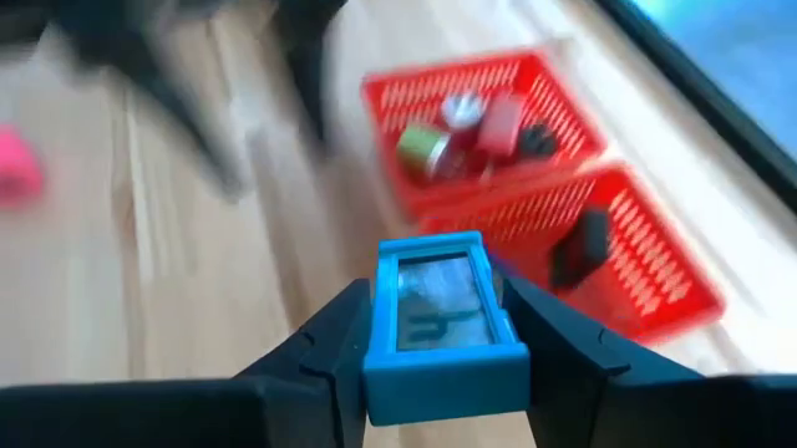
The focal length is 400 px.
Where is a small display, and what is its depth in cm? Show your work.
Pixel: (443, 322)
Edge pixels: (398, 307), (480, 298)
Span in pixels = sqrt((480 - 398)^2 + (307 - 298)^2) = 82 px
True span ≈ 2.1 cm
Depth = focal length * true span / span in pixels = 400 * 2.1 / 82 = 10.2 cm
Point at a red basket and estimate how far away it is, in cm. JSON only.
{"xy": [405, 93], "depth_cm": 31.9}
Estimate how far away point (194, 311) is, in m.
0.267
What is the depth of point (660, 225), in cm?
25.5
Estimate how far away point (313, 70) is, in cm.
17.7
